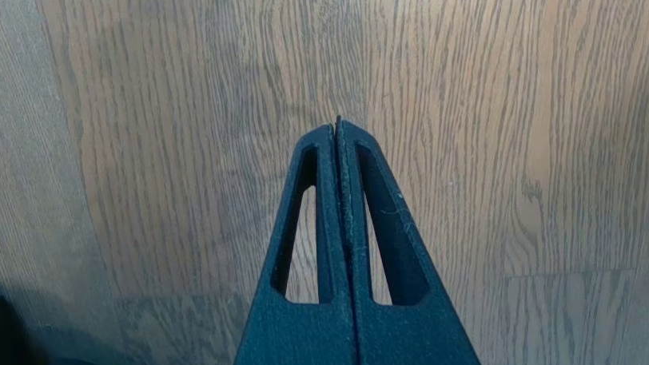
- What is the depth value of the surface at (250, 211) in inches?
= 18.0
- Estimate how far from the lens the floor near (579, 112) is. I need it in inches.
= 17.3
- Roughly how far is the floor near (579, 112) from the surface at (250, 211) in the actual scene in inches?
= 11.5
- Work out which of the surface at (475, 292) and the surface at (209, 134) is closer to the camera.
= surface at (209, 134)
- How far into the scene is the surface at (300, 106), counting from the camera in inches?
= 16.5
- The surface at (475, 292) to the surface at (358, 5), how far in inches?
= 11.4
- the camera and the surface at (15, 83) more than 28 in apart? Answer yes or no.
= no
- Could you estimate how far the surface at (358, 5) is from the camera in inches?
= 15.4
